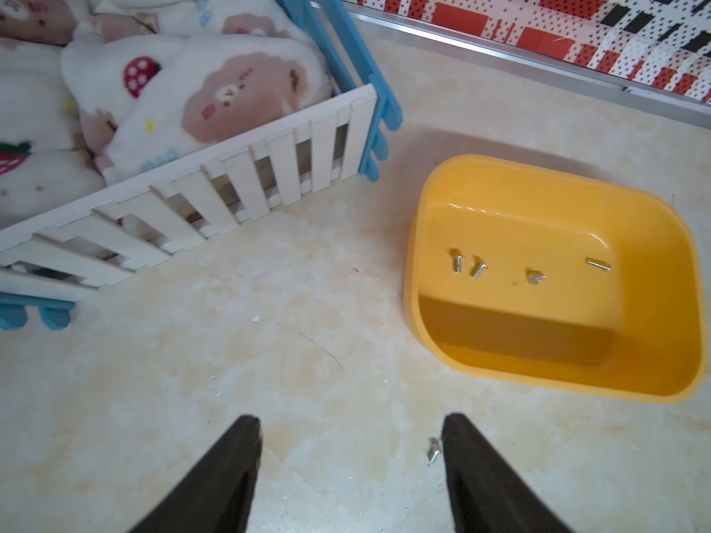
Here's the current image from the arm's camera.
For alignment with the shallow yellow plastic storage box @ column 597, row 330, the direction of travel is right.
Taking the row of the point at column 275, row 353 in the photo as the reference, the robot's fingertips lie below it.
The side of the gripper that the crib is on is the left.
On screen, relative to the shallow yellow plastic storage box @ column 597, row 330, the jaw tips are lower.
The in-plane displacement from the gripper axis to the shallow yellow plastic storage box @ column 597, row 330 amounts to 25 cm right and 10 cm down.
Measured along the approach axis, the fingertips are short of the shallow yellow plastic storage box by 17 cm.
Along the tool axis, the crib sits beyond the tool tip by 10 cm.
